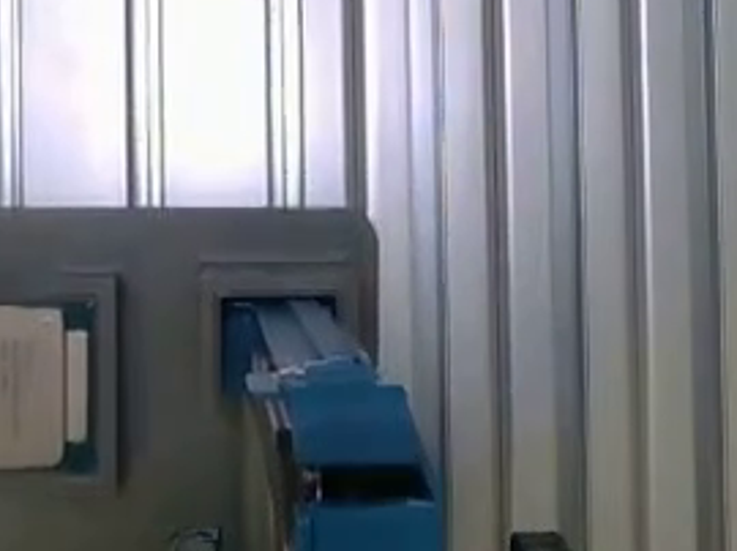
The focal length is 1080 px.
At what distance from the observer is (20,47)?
293mm

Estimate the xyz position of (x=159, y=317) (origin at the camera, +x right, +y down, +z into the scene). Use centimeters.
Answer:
(-5.7, 1.1, 29.2)

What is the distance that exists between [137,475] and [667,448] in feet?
0.49

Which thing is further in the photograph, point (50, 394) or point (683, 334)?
point (683, 334)

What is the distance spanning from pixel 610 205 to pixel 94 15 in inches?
6.22

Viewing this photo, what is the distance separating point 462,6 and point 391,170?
52 mm

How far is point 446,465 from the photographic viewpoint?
317 mm

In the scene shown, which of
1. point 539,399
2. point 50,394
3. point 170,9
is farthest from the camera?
point 539,399

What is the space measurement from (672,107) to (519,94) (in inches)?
1.78

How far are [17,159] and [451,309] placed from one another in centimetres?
13.0

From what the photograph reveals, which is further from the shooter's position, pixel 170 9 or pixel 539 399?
pixel 539 399

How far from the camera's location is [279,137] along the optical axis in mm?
304

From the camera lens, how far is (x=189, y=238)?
0.965 ft

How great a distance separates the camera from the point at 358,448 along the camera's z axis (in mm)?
145

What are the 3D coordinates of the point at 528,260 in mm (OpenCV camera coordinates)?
(45, -5, 315)

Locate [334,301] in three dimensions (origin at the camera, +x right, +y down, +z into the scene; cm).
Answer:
(-0.9, 0.6, 27.7)

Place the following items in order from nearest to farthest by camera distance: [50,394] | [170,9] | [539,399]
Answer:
[50,394], [170,9], [539,399]

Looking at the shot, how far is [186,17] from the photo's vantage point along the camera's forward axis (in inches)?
11.71

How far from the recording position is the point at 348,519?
0.15m

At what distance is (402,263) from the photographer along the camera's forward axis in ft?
1.02

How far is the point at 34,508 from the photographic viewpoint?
292mm

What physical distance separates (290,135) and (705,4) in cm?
12.9
